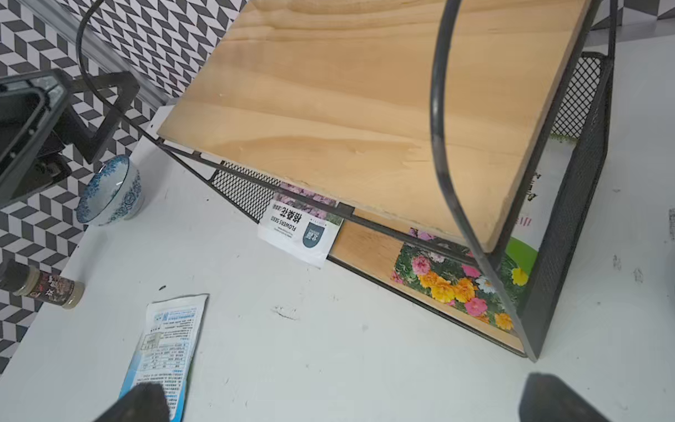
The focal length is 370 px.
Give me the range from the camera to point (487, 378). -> The camera is 27.8 cm from point (487, 378).
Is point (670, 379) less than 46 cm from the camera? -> Yes.
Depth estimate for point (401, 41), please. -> Its depth is about 20.7 cm.
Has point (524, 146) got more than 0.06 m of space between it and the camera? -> Yes.
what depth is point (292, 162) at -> Close to 20.3 cm.
